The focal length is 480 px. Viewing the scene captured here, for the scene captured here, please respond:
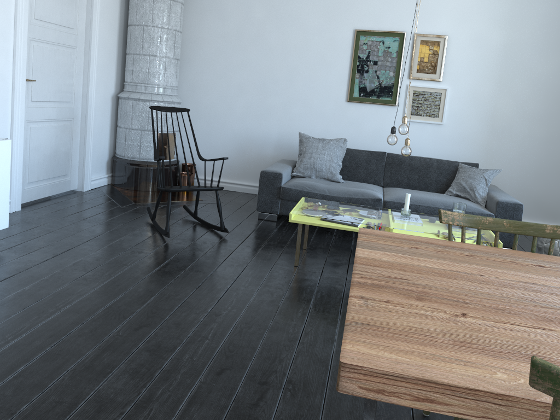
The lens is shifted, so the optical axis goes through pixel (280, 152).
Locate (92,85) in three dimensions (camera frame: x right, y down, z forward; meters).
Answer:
(-1.95, -0.70, 5.01)

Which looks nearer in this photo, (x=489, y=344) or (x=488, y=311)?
(x=489, y=344)

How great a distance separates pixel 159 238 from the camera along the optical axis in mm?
3782

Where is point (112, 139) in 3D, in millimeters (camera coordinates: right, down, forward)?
(-1939, -149, 5589)

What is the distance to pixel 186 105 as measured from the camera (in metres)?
5.91

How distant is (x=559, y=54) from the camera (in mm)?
5050

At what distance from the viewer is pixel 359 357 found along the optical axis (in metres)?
0.91

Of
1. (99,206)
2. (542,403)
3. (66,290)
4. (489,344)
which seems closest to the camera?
(542,403)

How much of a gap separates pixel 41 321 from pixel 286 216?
285cm

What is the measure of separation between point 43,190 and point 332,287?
3009 millimetres

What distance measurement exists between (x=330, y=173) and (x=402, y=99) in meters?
1.28

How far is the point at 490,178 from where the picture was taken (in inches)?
182

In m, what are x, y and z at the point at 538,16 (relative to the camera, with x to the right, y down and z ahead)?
(2.71, -1.43, 5.05)

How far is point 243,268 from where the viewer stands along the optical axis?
3.32m

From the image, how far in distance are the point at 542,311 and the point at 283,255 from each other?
254cm

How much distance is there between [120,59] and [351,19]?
106 inches

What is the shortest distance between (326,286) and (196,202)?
64.7 inches

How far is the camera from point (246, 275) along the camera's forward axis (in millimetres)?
3197

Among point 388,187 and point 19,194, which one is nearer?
point 19,194

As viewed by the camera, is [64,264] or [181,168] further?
[181,168]

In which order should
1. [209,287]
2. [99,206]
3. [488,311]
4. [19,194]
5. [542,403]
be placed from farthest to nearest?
[99,206]
[19,194]
[209,287]
[488,311]
[542,403]

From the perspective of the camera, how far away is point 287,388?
2.00 m

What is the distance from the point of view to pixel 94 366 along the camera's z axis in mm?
2023
